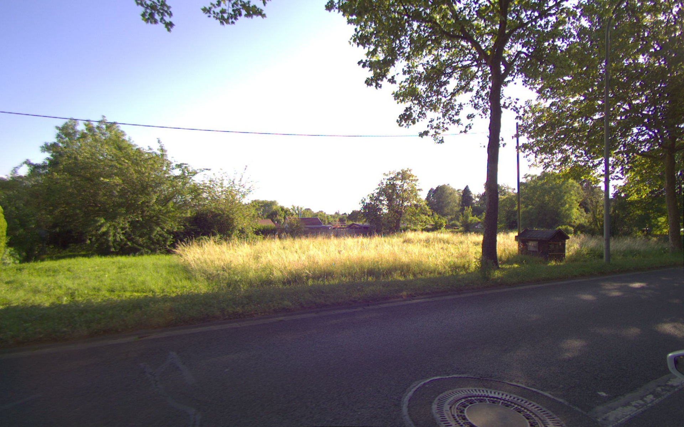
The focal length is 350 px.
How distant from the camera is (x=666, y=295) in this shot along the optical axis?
7.21 metres

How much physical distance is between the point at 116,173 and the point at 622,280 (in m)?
27.3

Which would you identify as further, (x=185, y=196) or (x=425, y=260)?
(x=185, y=196)

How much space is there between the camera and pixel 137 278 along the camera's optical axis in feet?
45.1

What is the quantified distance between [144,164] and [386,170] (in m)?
42.1

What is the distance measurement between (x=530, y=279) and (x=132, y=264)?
16551 millimetres

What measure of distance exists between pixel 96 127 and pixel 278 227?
21754 mm

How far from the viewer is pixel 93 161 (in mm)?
28630

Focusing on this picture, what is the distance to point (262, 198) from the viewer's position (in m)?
33.2

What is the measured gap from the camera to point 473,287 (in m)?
7.54

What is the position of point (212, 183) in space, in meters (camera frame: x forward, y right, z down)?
(34.08, -12.85, -3.04)

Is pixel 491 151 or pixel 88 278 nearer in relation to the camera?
pixel 491 151

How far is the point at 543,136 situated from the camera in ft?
63.0

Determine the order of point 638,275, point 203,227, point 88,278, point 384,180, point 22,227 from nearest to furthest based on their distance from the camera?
point 638,275, point 88,278, point 22,227, point 203,227, point 384,180

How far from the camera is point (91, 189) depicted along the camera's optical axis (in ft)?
82.4

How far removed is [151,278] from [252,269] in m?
3.88

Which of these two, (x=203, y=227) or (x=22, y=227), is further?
(x=203, y=227)

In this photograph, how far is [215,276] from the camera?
14.7m

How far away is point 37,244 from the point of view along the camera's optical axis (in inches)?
1031

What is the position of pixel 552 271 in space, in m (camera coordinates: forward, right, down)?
(9.46, 5.62, 1.45)

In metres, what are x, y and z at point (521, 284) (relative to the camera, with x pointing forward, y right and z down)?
(8.08, 4.07, 1.51)

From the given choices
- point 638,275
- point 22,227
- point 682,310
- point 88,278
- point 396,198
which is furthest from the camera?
point 396,198

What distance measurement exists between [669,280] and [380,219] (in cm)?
4785
